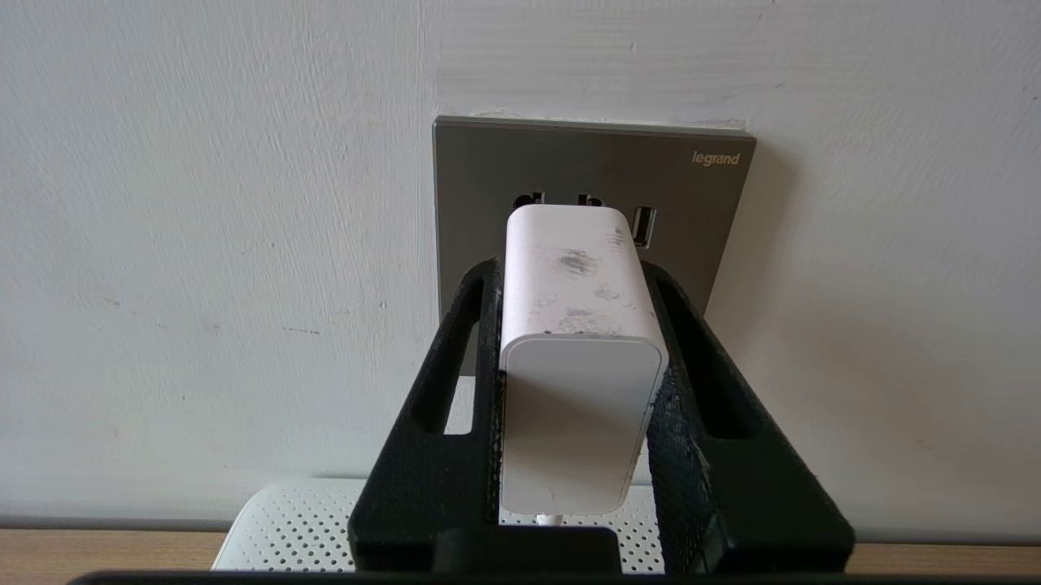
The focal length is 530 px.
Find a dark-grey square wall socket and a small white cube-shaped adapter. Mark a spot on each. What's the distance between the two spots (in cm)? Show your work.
Dark-grey square wall socket: pixel (655, 171), depth: about 13.9 cm
Small white cube-shaped adapter: pixel (583, 356), depth: about 9.5 cm
Gap across the image: about 5.0 cm
Depth gap = 13.9 - 9.5 = 4.4 cm
Total distance = sqrt(gap across the image^2 + depth gap^2) = sqrt(5.0^2 + 4.4^2) = 6.7 cm
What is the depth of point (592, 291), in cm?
10.2
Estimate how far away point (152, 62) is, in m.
0.132
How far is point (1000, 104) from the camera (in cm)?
13.7
